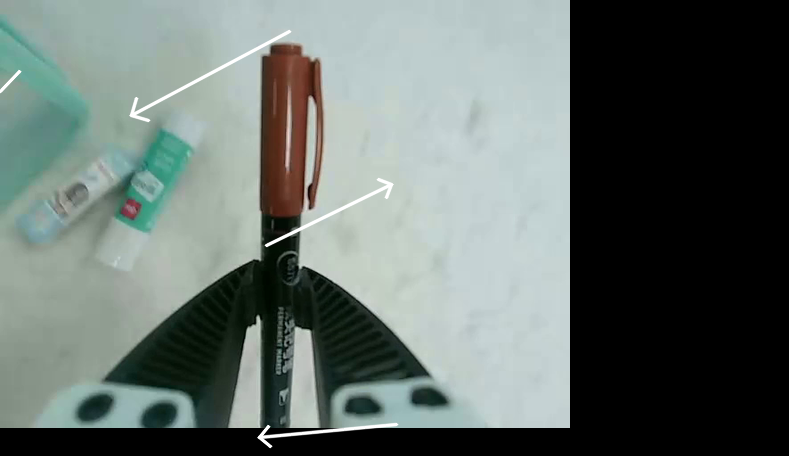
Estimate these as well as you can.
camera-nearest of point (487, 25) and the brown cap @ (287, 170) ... the brown cap @ (287, 170)
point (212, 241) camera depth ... 21.6 cm
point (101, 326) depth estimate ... 20.9 cm
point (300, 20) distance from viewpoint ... 21.9 cm
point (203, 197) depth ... 21.6 cm
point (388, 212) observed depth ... 22.4 cm
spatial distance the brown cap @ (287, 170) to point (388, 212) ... 12.6 cm
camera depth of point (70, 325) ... 20.8 cm
